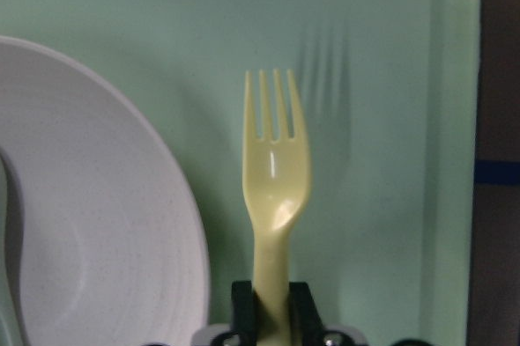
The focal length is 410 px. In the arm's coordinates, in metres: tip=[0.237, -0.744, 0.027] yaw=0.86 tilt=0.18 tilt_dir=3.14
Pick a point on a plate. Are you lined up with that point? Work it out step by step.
Plate: at (107, 268)
Where the gripper would land: (270, 308)
Error right in the picture ≈ -0.075 m
Error up in the picture ≈ 0.012 m
Picture right, in the arm's axes = (cos(yaw), sin(yaw)) = (cos(0.86), sin(0.86)) = (0.652, 0.758)
Picture up, in the arm's axes = (-sin(yaw), cos(yaw)) = (-0.758, 0.652)
Move = error right × picture right + error up × picture up = -0.075 × (0.652, 0.758) + 0.012 × (-0.758, 0.652) = (-0.058, -0.049) m
New position = tip + move = (0.237, -0.744) + (-0.058, -0.049) = (0.179, -0.793) m
Distance to move = √((-0.058)² + (-0.049)²) = 0.076 m
Lined up (within 0.02 m)? 0.076 ≥ 0.02, so no
